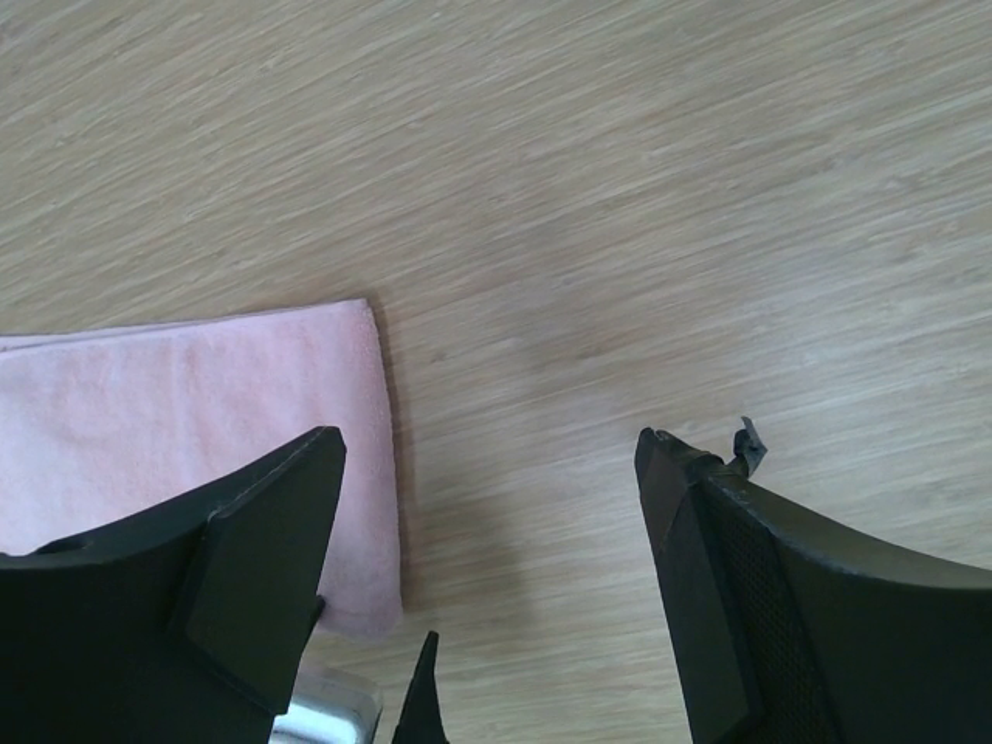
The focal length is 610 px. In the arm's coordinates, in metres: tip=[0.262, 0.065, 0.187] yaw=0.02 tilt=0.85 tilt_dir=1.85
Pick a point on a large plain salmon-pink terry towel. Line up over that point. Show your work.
Large plain salmon-pink terry towel: pixel (121, 419)
Going straight down, the gripper lands at: (587, 387)
Gap right in the picture ~ -0.290 m
Gap up in the picture ~ -0.027 m
Picture right, in the arm's axes = (cos(yaw), sin(yaw)) = (cos(0.02), sin(0.02)) = (1.000, 0.020)
Picture up, in the arm's axes = (-sin(yaw), cos(yaw)) = (-0.020, 1.000)
Move = gap right * picture right + gap up * picture up = -0.290 * (1.000, 0.020) + (-0.027) * (-0.020, 1.000) = (-0.289, -0.033) m
New position = tip + move = (0.262, 0.065) + (-0.289, -0.033) = (-0.027, 0.032) m
Length of the move = sqrt((-0.289)**2 + (-0.033)**2) = 0.291 m
Lined up already (within 0.02 m)? 0.291 >= 0.02, so no
